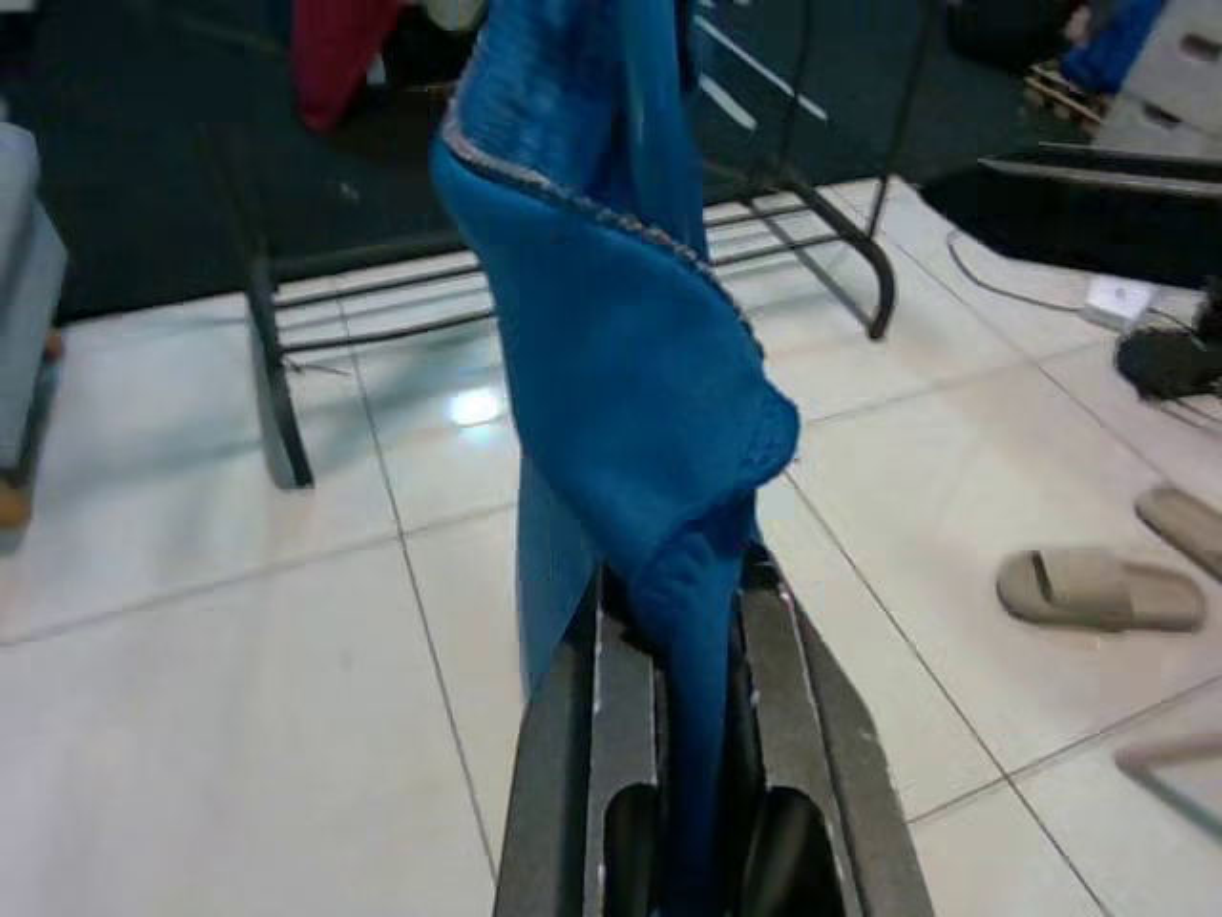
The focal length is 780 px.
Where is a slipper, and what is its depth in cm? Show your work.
Pixel: (1096, 589)
Opposite edges: (1100, 547), (1100, 631)
Span in the image = 631 - 547 = 84 px
Actual span ≈ 10.5 cm
Distance = focal length · actual span / span in the image = 780 · 10.5 / 84 = 97.5 cm
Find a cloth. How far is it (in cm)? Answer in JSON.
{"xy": [629, 381], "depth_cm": 7.5}
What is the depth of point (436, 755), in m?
0.80
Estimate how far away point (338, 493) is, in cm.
101.6
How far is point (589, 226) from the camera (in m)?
0.08
